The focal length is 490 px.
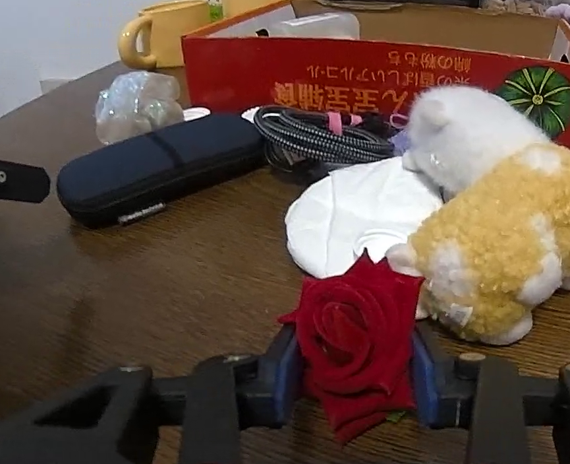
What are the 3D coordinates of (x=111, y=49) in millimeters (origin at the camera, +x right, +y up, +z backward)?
(-453, 451, -1129)

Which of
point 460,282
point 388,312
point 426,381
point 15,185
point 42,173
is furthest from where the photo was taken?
point 42,173

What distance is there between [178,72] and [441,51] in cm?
35.9

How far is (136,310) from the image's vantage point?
0.22 metres

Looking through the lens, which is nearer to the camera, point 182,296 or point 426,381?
point 426,381

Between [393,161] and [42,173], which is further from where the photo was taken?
[393,161]

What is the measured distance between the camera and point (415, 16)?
50.5 cm

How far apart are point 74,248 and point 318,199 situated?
144 mm

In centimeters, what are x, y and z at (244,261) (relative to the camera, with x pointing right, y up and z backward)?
(-2.0, -1.5, -24.5)

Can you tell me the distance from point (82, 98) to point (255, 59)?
0.880ft

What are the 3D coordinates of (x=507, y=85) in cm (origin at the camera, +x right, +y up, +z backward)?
(15.1, 10.1, -30.2)

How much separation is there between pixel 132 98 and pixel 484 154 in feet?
0.81

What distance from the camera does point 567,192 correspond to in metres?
0.17

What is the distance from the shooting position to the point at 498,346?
0.18 m

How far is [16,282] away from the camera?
24.7 cm

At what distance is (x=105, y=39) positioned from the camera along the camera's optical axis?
3.689 feet

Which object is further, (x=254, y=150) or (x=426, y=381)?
(x=254, y=150)

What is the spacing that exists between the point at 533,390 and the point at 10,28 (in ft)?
5.49

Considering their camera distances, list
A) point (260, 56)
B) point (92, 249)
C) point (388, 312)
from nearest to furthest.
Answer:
1. point (388, 312)
2. point (92, 249)
3. point (260, 56)

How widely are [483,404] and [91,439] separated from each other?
0.06 metres

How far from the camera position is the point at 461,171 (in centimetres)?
21.1

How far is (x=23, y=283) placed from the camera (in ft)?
0.80

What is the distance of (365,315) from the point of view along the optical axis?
121 millimetres
